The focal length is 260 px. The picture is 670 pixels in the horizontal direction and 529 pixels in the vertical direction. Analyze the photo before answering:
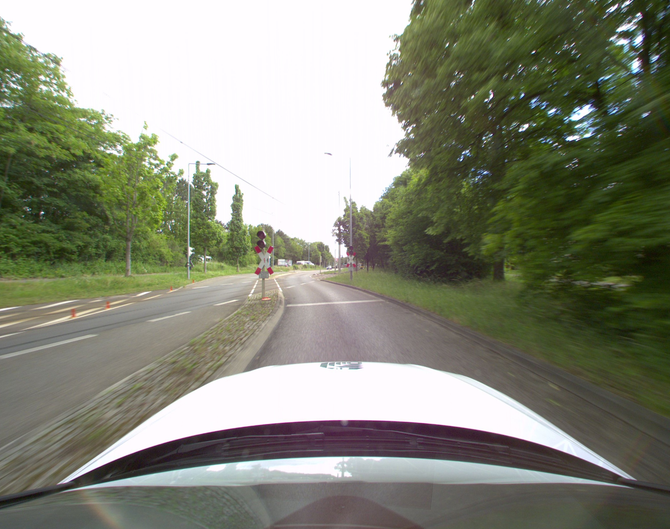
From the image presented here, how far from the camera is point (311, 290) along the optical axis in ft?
52.7

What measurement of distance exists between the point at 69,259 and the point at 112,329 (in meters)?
18.0

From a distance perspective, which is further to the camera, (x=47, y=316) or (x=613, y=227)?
(x=47, y=316)

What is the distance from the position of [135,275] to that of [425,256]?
804 inches

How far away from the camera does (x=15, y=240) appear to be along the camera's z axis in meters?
15.1

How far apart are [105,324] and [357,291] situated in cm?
1054

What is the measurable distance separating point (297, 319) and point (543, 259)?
18.9 ft

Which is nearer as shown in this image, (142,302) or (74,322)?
(74,322)

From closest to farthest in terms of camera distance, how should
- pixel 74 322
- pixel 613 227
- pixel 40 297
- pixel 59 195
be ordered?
pixel 613 227 < pixel 74 322 < pixel 40 297 < pixel 59 195

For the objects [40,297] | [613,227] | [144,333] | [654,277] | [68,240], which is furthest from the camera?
[68,240]

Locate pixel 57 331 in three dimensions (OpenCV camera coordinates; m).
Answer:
(-6.88, 1.66, 6.45)

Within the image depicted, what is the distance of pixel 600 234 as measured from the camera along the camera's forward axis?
314 centimetres

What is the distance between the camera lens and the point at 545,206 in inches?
172

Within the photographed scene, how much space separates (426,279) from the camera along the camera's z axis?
17637mm

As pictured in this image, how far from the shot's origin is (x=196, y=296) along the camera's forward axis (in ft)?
44.4

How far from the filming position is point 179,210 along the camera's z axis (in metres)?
37.7

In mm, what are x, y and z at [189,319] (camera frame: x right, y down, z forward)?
(-4409, 1646, 7821)

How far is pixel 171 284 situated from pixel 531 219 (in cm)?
2022

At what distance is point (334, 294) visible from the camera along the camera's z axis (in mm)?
13070

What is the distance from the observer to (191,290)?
1655 cm

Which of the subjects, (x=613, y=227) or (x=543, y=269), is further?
(x=543, y=269)

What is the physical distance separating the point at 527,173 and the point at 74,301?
16562 mm

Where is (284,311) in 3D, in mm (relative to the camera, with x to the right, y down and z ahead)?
(-1688, 1595, 8734)
